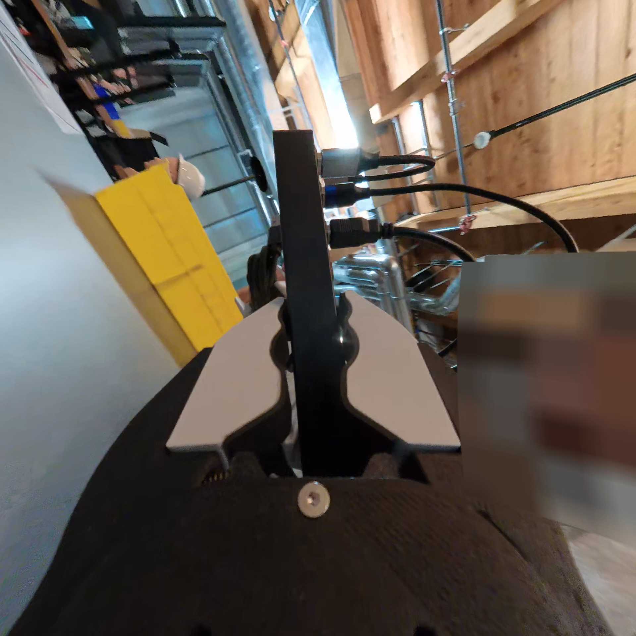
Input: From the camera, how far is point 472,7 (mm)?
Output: 2039mm.
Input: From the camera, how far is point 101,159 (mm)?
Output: 2724mm.
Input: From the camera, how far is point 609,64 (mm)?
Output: 1619mm.
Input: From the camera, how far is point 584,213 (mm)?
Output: 1759mm.
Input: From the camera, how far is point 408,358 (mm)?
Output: 87mm.
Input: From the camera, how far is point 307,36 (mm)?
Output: 2433mm.
